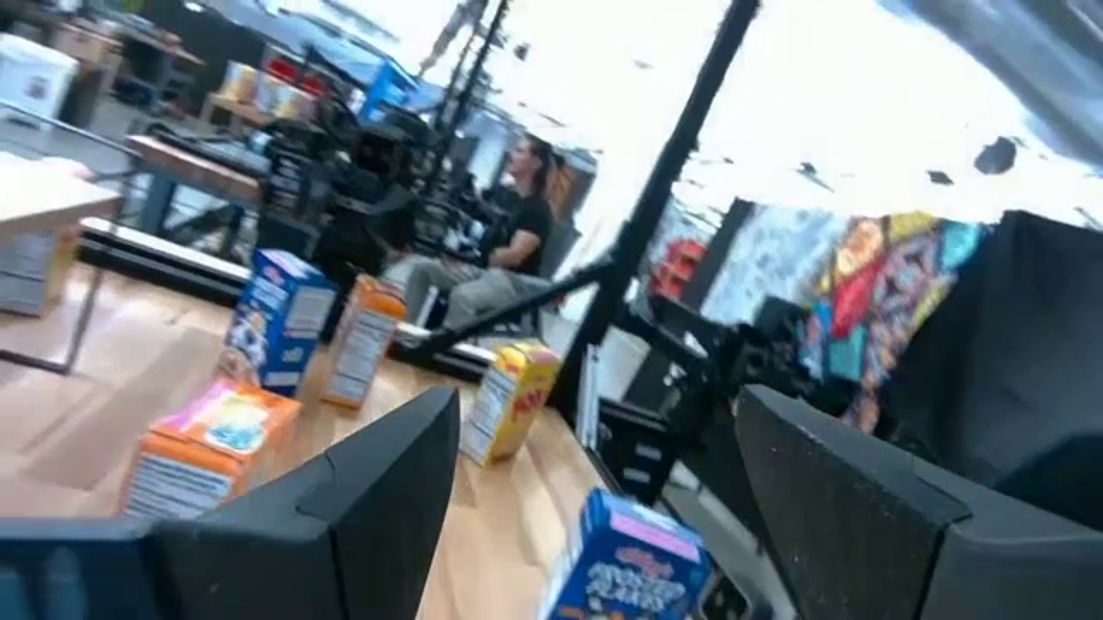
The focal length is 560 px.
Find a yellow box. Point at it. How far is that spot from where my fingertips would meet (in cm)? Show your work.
Where the fingertips would meet: pixel (606, 412), depth ≈ 11.0 cm
Yellow box: pixel (519, 379), depth ≈ 55.7 cm
Ahead = object depth − fingertip depth = 55.7 − 11.0 = 44.7 cm
Right of the fingertips ≈ -4.5 cm
Down from the fingertips ≈ 4.6 cm
Total distance = √(ahead² + right² + down²) = √(44.7² + (-4.5)² + 4.6²) = 45.2 cm
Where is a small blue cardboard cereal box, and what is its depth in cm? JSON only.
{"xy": [288, 293], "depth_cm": 49.0}
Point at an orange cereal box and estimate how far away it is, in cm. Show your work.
Position in the image: (373, 316)
Edge pixels: (331, 401), (387, 283)
Size in the image = √((387 − 331)² + (401 − 283)²) = 131 px
Real size ≈ 13.2 cm
Distance from the camera = focal length × real size / size in the image = 560 × 13.2 / 131 = 56.4 cm
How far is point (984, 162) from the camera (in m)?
3.122
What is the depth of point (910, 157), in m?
3.411
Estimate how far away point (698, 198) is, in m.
4.146
